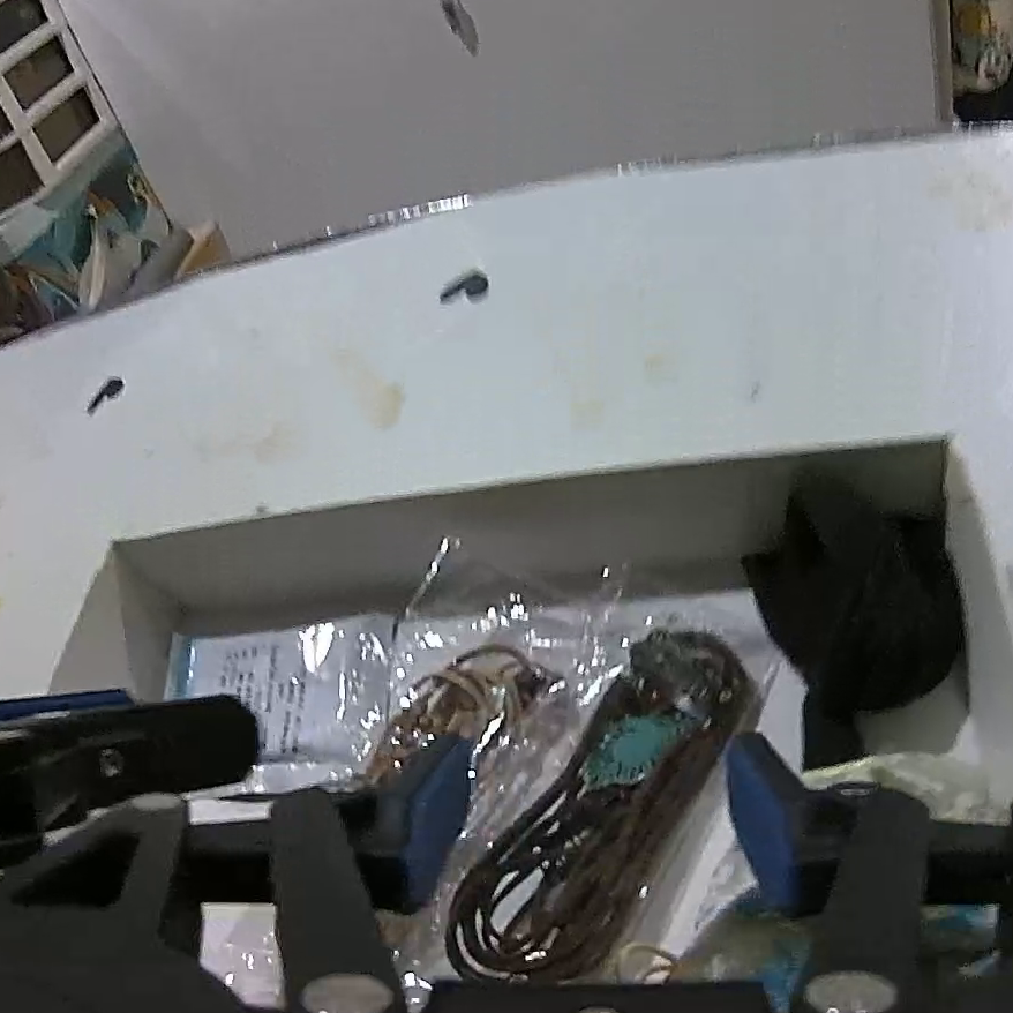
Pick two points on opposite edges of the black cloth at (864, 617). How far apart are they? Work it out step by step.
Real size ≈ 7.4 cm
Edges: (820, 476), (894, 710)
Apparent size = √((894 − 820)² + (710 − 476)²) = 245 px
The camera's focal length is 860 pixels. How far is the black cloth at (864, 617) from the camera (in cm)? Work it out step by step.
Distance from the camera = focal length × real size ÷ apparent size = 860 × 7.4 ÷ 245 = 26.0 cm
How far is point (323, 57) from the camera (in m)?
0.979
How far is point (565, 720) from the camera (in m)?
0.262
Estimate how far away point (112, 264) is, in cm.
104.5
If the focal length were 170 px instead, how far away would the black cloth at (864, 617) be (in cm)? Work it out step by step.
Distance from the camera = focal length × real size ÷ apparent size = 170 × 7.4 ÷ 245 = 5.1 cm
